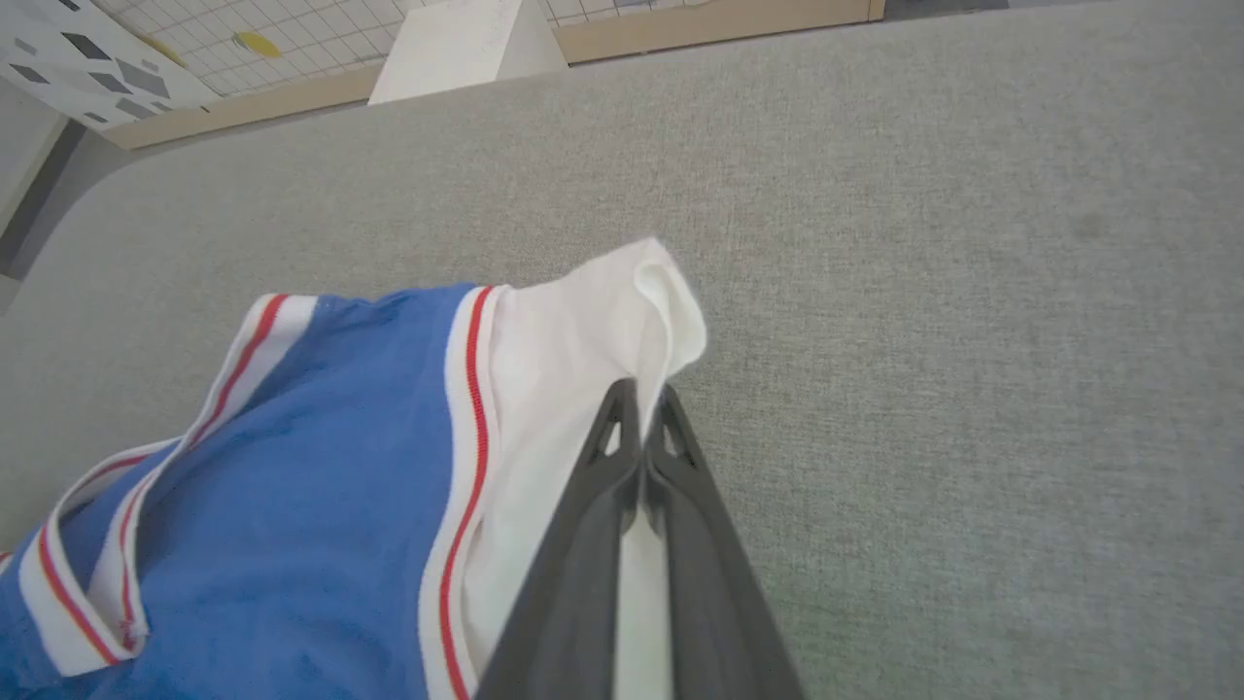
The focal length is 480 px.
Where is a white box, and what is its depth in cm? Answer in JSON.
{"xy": [457, 43], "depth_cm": 67.9}
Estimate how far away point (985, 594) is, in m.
0.12
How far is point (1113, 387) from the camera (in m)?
0.13
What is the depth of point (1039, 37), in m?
0.18
